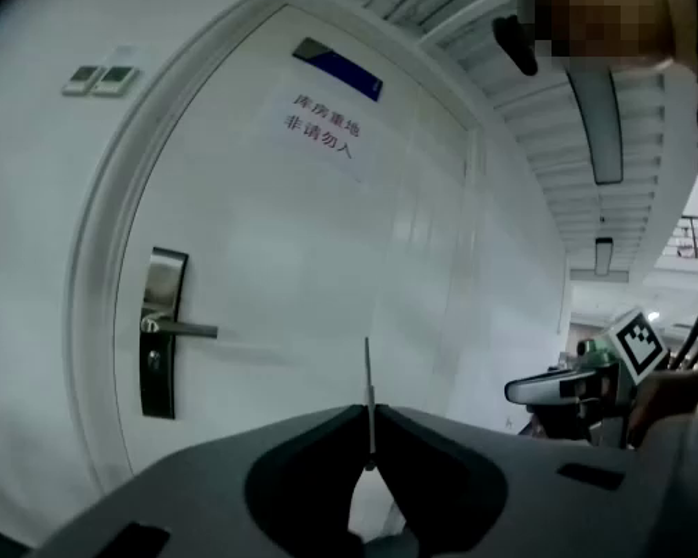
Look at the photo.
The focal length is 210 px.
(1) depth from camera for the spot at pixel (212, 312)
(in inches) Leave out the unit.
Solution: 14.2
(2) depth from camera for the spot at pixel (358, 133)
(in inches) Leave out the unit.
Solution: 20.9
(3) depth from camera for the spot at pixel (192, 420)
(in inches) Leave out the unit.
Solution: 12.3
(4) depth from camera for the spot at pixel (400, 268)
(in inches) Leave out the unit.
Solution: 23.0
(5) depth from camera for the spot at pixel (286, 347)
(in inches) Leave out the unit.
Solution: 16.7
